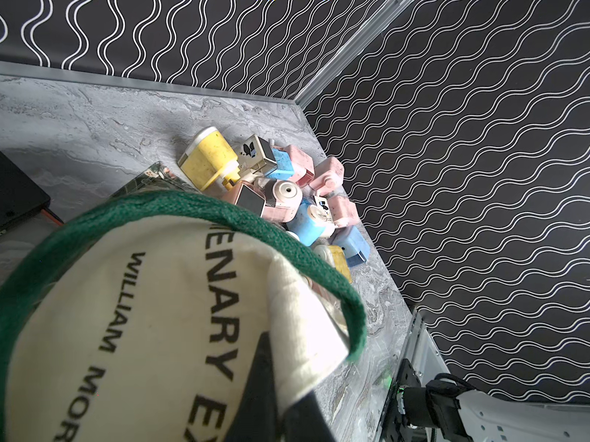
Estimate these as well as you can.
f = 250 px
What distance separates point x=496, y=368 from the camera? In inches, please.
About 29 inches
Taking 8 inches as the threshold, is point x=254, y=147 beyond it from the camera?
Yep
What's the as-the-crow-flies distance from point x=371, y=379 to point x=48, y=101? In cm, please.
About 70 centimetres
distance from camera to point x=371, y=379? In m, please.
About 0.54 metres
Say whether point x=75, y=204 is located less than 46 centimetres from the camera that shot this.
Yep
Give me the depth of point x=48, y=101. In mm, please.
About 293 millimetres
